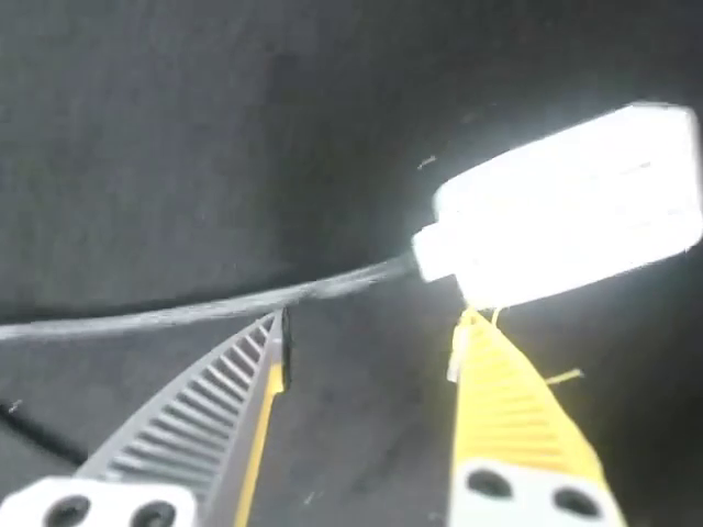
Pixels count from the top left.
Seen from the camera, the spot at pixel (203, 333) lies at a depth of 144 millimeters.
The spot at pixel (416, 158) sits 126 millimeters from the camera.
Ranking the spot at pixel (297, 317) and the spot at pixel (224, 471) by depth, the farther comes out as the spot at pixel (297, 317).
The distance from the spot at pixel (297, 317) to the spot at pixel (152, 475) is 67 millimeters.
From the lens, the spot at pixel (345, 191) is about 130 millimeters away.
The picture puts the spot at pixel (152, 475) at a depth of 78 millimeters.
The real-world distance between the spot at pixel (22, 38) and the spot at pixel (224, 471) is approximately 115 millimeters.
From the viewpoint of this photo, the spot at pixel (22, 38) is 123 millimeters away.
